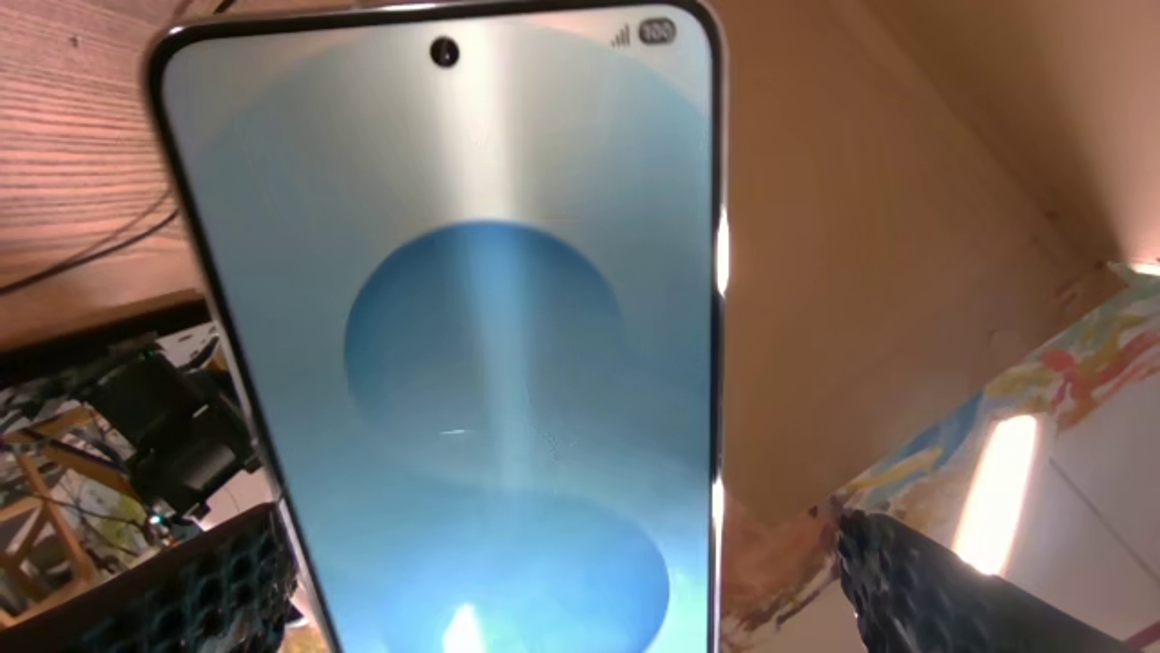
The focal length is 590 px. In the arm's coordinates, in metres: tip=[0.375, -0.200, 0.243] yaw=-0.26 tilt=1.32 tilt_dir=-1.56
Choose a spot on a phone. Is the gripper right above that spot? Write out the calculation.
Phone: at (444, 160)
Where the gripper would land: (478, 444)
Gap right in the picture ~ 0.029 m (measured in the arm's xy plane; from this camera angle, the point appears left of the landing spot)
Gap up in the picture ~ 0.013 m
Picture right, in the arm's axes = (cos(yaw), sin(yaw)) = (cos(-0.26), sin(-0.26)) = (0.966, -0.257)
Picture up, in the arm's axes = (-sin(yaw), cos(yaw)) = (0.257, 0.966)
Move = gap right * picture right + gap up * picture up = 0.029 * (0.966, -0.257) + 0.013 * (0.257, 0.966) = (0.031, 0.005) m
Target = tip + move = (0.375, -0.200) + (0.031, 0.005) = (0.406, -0.195) m
Length of the move = sqrt(0.031**2 + 0.005**2) = 0.031 m
Lined up (within 0.02 m)? 0.031 >= 0.02, so no
